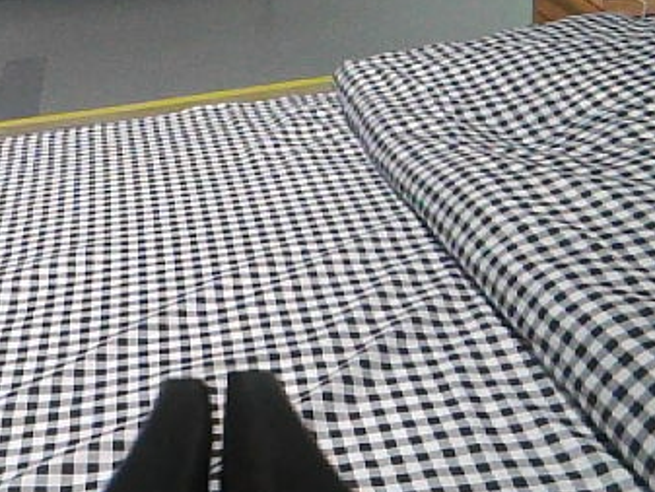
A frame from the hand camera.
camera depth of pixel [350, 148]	52.6 inches.
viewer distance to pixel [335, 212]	46.1 inches.
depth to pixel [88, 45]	144.9 inches.
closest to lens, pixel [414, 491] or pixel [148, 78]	Pixel [414, 491].
